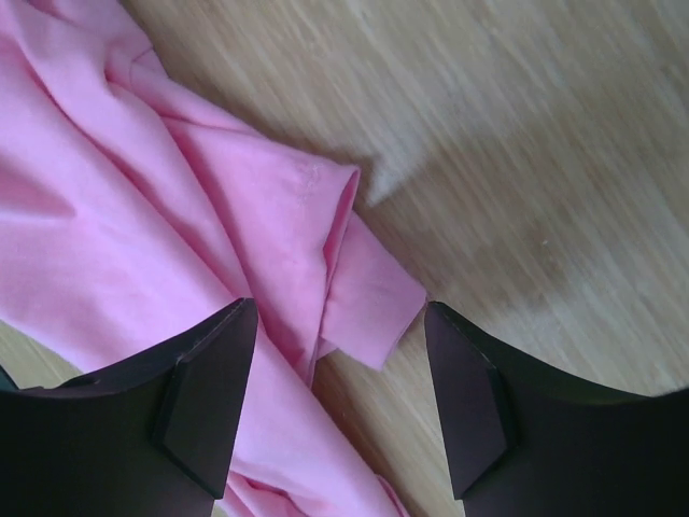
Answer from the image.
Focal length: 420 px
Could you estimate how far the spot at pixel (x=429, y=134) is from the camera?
6.5 inches
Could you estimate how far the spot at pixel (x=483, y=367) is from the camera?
3.5 inches
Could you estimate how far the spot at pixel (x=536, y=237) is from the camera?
6.4 inches
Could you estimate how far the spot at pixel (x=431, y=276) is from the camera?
7.2 inches
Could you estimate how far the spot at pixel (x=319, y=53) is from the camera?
6.7 inches
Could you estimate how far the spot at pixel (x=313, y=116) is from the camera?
7.1 inches
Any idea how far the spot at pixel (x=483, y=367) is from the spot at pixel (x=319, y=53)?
5.5 inches
